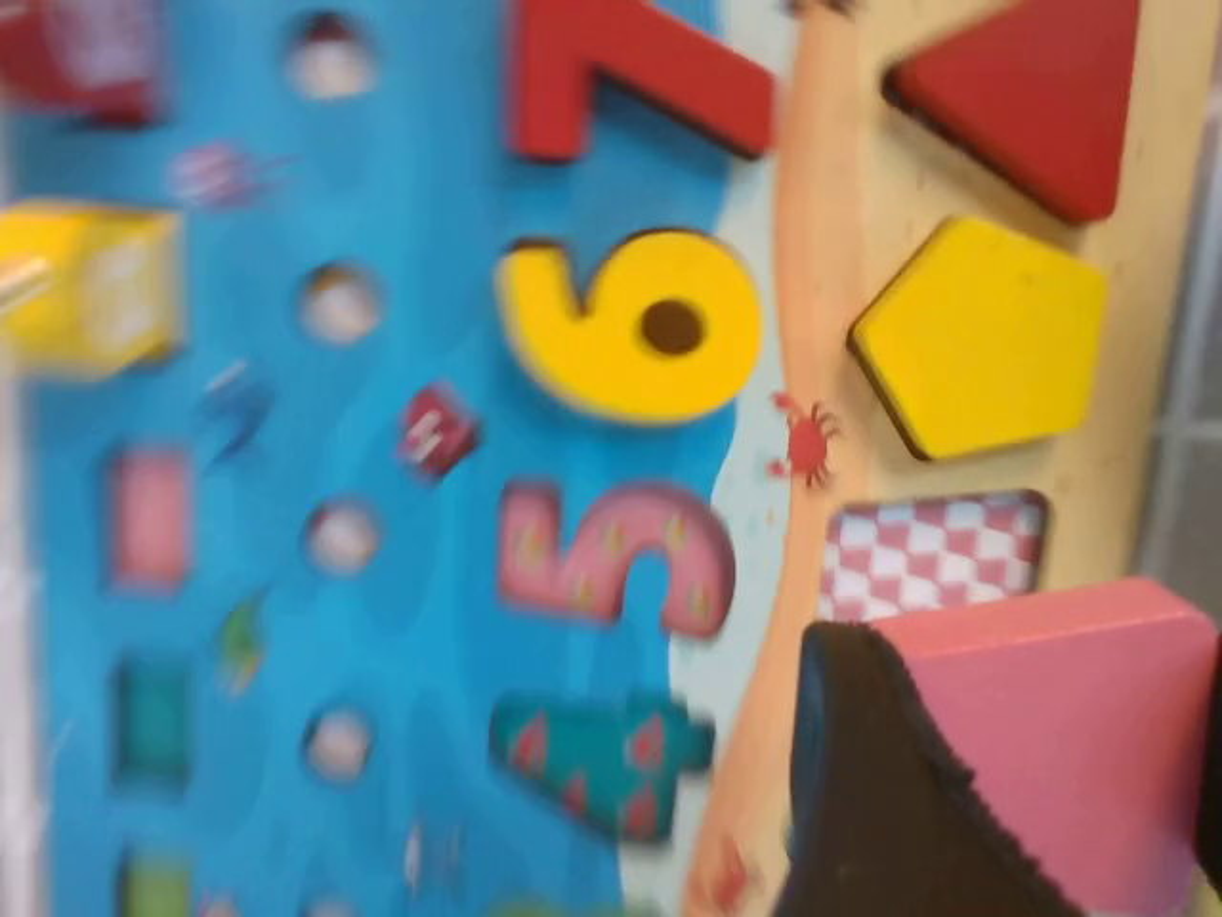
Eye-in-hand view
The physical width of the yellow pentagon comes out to 0.03 metres.
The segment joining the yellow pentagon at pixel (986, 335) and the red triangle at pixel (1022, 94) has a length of 0.03 metres.
